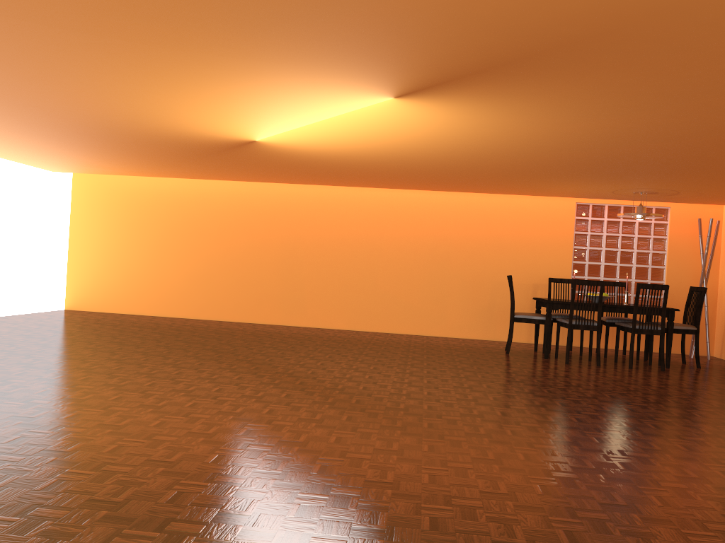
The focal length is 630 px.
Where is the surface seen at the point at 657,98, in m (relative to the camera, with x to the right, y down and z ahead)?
(1.46, -0.86, 3.11)

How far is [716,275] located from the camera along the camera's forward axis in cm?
731

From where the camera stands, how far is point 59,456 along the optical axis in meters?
2.38

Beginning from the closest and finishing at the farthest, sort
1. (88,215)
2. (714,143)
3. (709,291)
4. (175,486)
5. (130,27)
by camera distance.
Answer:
(175,486) → (130,27) → (714,143) → (709,291) → (88,215)

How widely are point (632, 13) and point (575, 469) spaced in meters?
1.78

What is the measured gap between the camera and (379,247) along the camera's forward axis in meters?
7.70

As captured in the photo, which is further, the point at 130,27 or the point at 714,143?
the point at 714,143

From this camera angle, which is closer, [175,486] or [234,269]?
[175,486]

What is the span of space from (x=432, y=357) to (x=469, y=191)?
220cm

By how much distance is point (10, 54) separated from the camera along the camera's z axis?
3.05 meters

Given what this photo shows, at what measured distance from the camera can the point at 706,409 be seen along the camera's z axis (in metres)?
4.09

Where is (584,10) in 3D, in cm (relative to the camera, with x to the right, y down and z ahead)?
(76, -89, 215)

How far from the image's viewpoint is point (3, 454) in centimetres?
236

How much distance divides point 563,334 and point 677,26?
564 cm

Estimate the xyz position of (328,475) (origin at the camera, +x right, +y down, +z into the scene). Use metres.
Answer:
(-0.13, 0.77, 2.36)

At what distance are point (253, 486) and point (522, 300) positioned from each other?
19.1 ft

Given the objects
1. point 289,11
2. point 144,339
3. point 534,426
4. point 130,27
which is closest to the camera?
point 289,11

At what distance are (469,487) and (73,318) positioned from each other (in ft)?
19.9

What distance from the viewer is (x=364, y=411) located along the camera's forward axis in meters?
3.43

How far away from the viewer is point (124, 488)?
6.91 feet

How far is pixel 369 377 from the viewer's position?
4.52m

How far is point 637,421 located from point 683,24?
7.50 ft

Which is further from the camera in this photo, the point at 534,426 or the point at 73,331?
the point at 73,331
